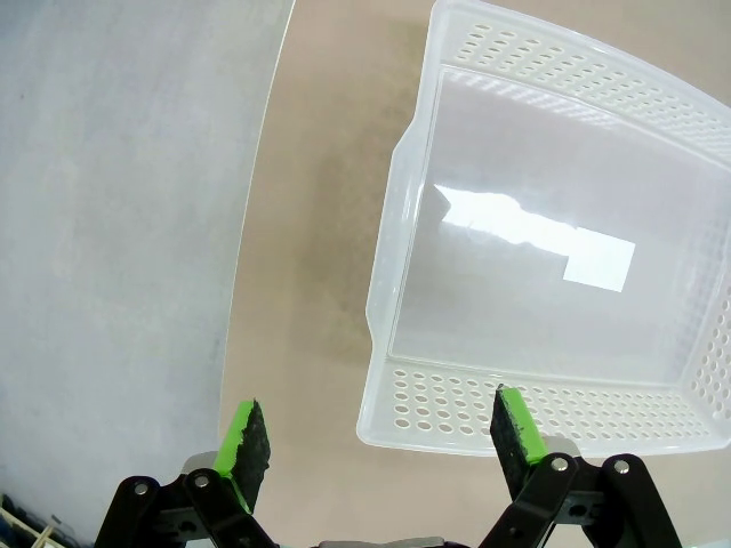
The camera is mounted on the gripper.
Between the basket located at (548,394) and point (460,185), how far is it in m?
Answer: Around 0.151 meters.
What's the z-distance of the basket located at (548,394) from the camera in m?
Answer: Depth: 0.254 meters.
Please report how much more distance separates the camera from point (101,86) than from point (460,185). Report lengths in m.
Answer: Depth difference is 0.658 meters.
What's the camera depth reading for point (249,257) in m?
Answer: That's 0.244 meters.
